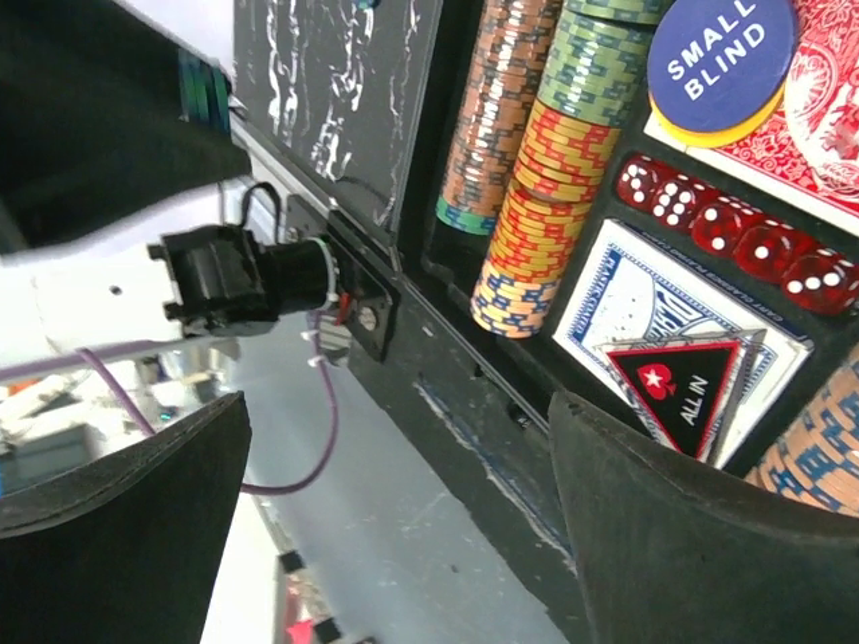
Would moving the gripper 0.03m in its pointing direction leave it still before the dice @ <824, 282>? (yes/no) -> yes
quick check: the dice @ <824, 282> left or right of the tool tip
Tell me briefly. -> The dice @ <824, 282>? right.
